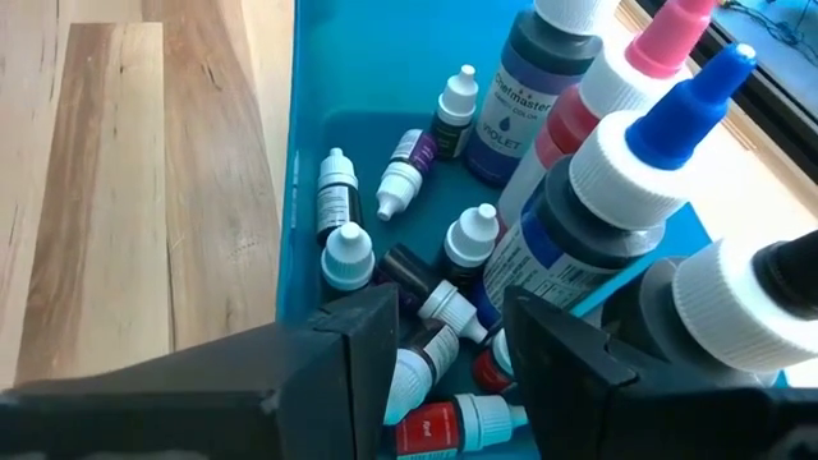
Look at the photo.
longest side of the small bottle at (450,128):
4.5 cm
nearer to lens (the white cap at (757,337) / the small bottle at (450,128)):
The white cap
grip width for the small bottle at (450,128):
1.6 cm
